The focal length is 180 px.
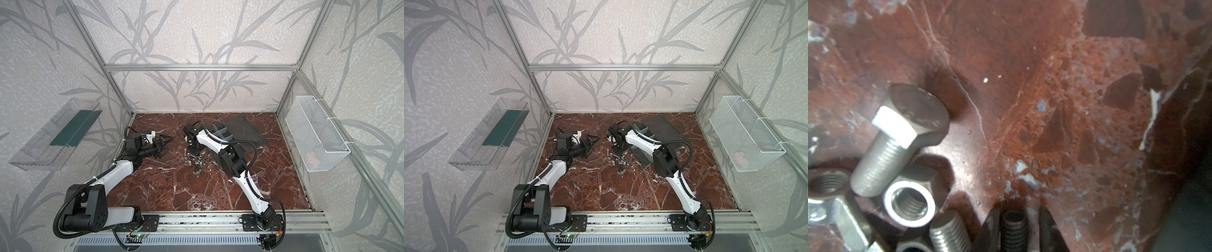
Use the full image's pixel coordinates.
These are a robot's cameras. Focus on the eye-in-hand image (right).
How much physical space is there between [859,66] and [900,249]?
0.084 meters

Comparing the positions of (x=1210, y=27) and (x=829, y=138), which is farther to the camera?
(x=829, y=138)

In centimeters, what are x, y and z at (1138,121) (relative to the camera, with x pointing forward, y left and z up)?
(8.1, -6.0, 0.2)

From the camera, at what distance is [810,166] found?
97 mm

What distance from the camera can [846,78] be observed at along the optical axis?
0.270ft

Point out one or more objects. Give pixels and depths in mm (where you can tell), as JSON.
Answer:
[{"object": "silver screw", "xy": [898, 142]}, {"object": "dark screw", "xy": [1014, 235], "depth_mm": 88}]

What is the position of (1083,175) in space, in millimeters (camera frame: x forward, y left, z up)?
(90, -37, -23)

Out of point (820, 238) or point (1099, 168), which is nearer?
point (1099, 168)

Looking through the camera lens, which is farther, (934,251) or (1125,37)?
(934,251)

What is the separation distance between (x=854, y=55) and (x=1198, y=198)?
16.2cm

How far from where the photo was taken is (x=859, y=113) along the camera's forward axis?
0.285 ft

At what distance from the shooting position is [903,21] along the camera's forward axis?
0.074 m

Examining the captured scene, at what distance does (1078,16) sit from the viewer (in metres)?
0.069

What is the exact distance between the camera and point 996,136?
0.284 ft

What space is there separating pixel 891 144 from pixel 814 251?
0.102 meters

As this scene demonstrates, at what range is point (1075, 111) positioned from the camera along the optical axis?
0.265 ft

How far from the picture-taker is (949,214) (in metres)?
0.093

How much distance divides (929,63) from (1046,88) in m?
0.052
